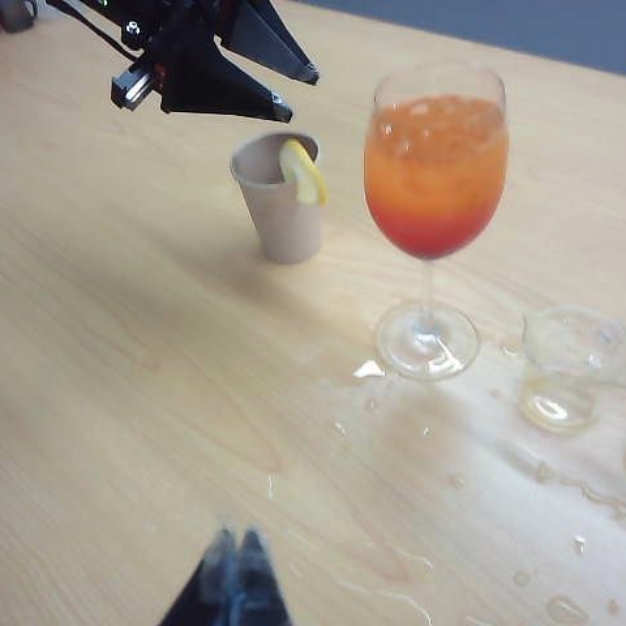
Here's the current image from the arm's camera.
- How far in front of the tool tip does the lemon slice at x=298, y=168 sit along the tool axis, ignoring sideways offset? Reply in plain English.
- Along the gripper's pointing direction, the lemon slice at x=298, y=168 lies ahead of the fingertips by 37.2 cm.
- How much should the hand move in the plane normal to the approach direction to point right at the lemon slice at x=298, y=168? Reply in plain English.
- In gripper coordinates, pointing the fingers straight at the lemon slice at x=298, y=168 calls for a shift of 0.3 cm right and 5.9 cm down.
